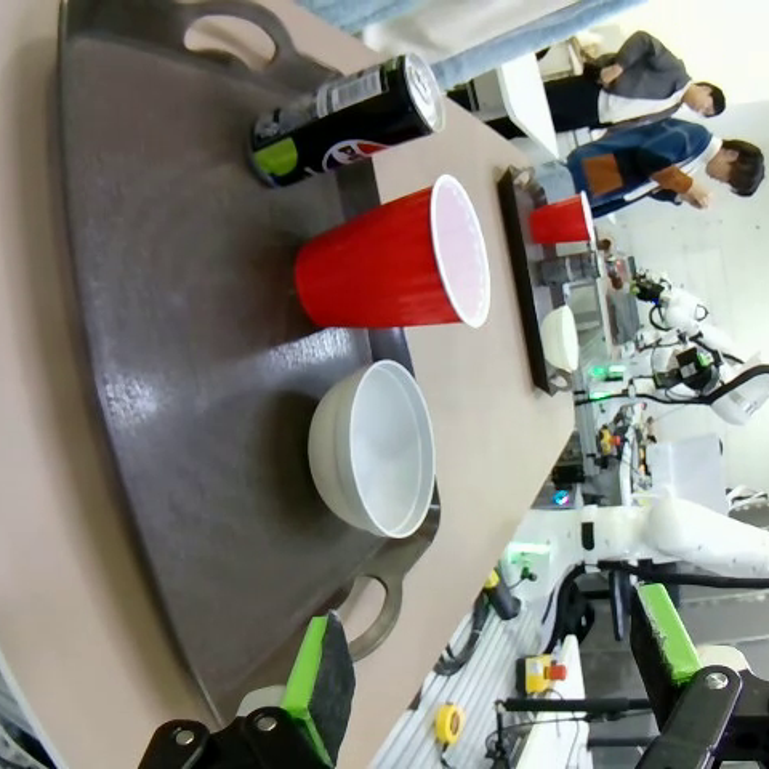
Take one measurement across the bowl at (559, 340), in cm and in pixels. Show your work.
True size ≈ 10.7 cm
Edge pixels: (554, 309), (564, 369)
Size in pixels = √((564 − 554)² + (369 − 309)²) = 61 px
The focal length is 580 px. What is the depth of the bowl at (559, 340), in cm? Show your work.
Depth = focal length × true size / size in pixels = 580 × 10.7 / 61 = 101.7 cm
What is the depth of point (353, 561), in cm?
39.1
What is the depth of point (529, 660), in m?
1.183
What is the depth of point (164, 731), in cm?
8.0
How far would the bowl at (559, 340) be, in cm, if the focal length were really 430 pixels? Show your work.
Depth = focal length × true size / size in pixels = 430 × 10.7 / 61 = 75.4 cm
